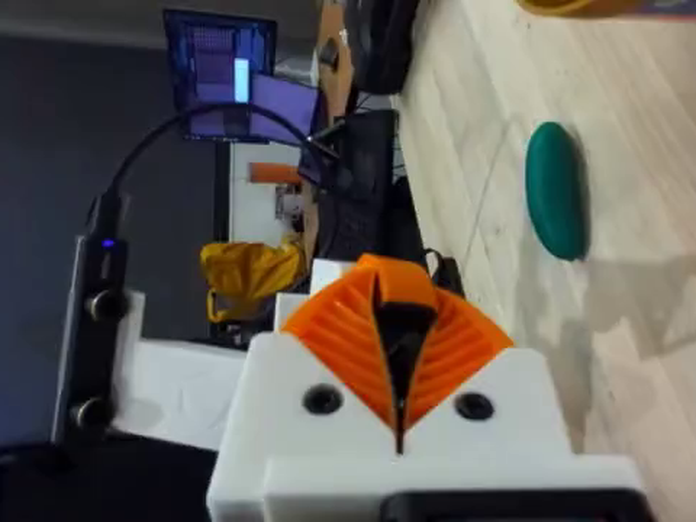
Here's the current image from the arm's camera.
Between the spot at x=132, y=500 and the spot at x=189, y=274, the more distant from the lens is the spot at x=189, y=274.
Looking at the spot at x=619, y=199 and the spot at x=181, y=238, the camera sits closer to the spot at x=619, y=199.
From where the picture was taken, the spot at x=167, y=106 is about 2.0 m away.
In the depth comparison of the spot at x=21, y=450 and the spot at x=505, y=373, the closer one is the spot at x=505, y=373.
Measured in 3D, the distance from the spot at x=181, y=238 to the spot at x=505, y=373 is 1.9 m.
Going straight from the spot at x=132, y=500 to the spot at x=167, y=106 covers 1.3 m.
